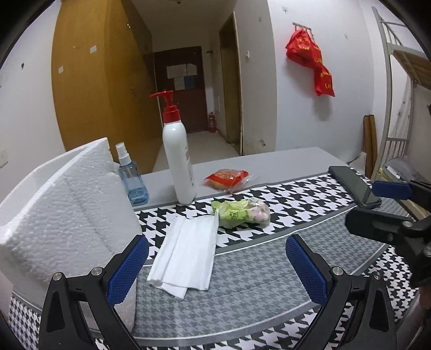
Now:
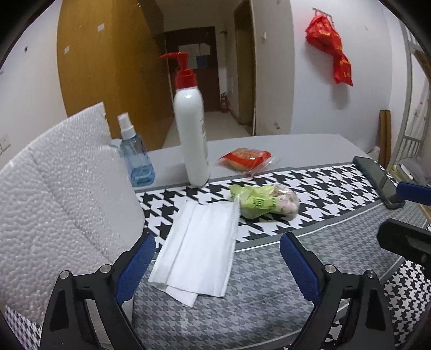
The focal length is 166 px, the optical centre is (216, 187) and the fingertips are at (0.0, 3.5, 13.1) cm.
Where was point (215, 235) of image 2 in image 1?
[200, 242]
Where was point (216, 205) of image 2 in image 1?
[201, 219]
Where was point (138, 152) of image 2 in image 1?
[133, 176]
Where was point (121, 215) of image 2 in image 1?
[124, 227]
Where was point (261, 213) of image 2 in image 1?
[238, 223]
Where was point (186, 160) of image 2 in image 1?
[175, 182]
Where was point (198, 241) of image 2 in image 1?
[187, 248]
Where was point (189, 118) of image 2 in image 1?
[175, 148]
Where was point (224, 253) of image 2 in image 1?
[207, 256]
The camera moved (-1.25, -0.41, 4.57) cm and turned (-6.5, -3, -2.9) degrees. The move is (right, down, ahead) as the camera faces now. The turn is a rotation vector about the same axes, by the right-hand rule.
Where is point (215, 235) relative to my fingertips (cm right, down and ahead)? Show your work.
In image 1: (200, 242)
Lens distortion: too large to triangulate
Depth ~ 17.4 cm
Right of the camera ~ -0.2 cm
Down from the camera ~ 5.2 cm
Offset = (right, down, depth) - fingertips = (-0.2, 5.2, 17.4) - (0.0, 3.5, 13.1) = (-0.2, 1.7, 4.3) cm
Is that point where the fingertips would close? no
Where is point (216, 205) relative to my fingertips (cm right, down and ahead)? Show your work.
In image 1: (201, 219)
Lens distortion: small
Without the rotation = (201, 219) rotated by (6.5, 3, 2.9) degrees = (209, 199)
Parallax in x = 209 - 216 = -7 px, too small to triangulate
Depth ~ 20.6 cm
Right of the camera = (x - centre x) * depth / focal length = (216 - 216) * 20.6 / 166 = 0.0 cm
Down from the camera = (y - centre y) * depth / focal length = (205 - 187) * 20.6 / 166 = 2.2 cm
Offset = (right, down, depth) - fingertips = (0.0, 2.2, 20.6) - (0.0, 3.5, 13.1) = (0.0, -1.3, 7.5) cm
Is that point where the fingertips would close? no
